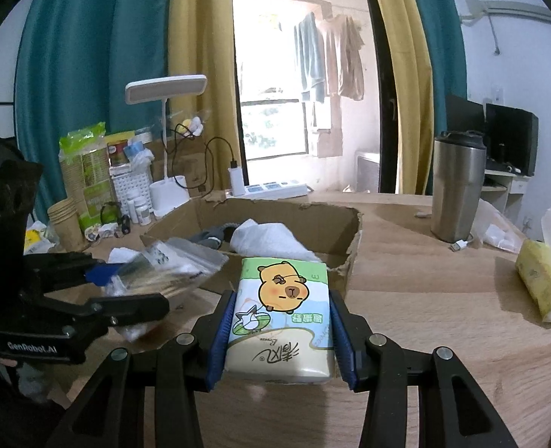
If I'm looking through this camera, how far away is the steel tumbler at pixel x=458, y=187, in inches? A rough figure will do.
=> about 10 in
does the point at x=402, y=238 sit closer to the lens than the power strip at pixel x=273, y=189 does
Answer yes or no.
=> yes
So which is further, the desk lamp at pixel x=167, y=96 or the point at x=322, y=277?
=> the desk lamp at pixel x=167, y=96
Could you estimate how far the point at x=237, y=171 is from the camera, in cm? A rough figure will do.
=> about 48 cm
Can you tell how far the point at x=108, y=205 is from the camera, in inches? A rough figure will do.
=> about 19 in
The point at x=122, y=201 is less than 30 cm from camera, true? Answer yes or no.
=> no
